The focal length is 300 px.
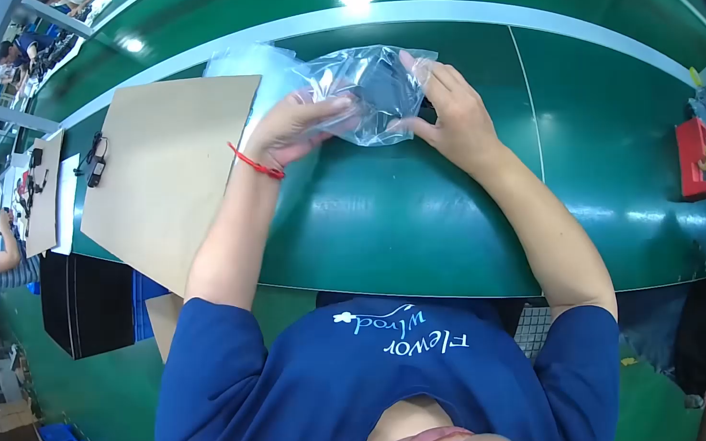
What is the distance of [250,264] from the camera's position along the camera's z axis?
325 millimetres

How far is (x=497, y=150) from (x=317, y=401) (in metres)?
0.289

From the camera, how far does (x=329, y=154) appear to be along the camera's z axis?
0.394m

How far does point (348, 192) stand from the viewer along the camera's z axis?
381mm

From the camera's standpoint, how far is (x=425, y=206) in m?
0.356

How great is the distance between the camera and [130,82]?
505 millimetres

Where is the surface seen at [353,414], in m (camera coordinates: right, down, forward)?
(0.005, 0.137, 0.176)

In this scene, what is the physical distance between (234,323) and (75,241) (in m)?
0.675

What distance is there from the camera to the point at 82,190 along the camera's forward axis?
1.731ft

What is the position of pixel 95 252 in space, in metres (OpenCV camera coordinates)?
(-0.600, 0.074, 0.494)

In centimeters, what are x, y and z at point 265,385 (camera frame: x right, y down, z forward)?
(-6.4, 12.9, 19.5)

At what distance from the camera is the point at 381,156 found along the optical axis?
1.248 ft

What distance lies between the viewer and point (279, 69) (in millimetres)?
409

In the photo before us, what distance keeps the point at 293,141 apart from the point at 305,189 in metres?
0.092

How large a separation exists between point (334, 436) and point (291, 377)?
0.216ft

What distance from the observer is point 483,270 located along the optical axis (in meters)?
0.336

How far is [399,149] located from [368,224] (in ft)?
0.348
